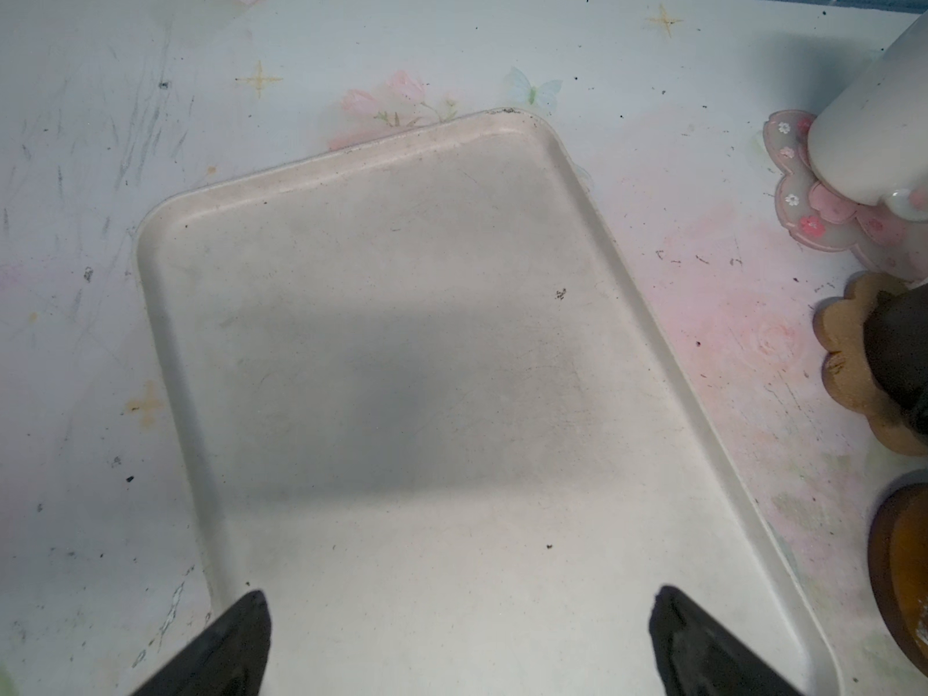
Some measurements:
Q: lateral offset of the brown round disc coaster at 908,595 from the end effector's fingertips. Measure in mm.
246 millimetres right

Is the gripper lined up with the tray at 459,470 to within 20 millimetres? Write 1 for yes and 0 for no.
0

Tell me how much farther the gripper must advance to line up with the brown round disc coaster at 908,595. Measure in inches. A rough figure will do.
3 inches

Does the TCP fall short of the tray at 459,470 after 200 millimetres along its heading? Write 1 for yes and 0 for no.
0

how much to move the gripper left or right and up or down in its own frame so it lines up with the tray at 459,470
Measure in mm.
1 millimetre left, then 54 millimetres down

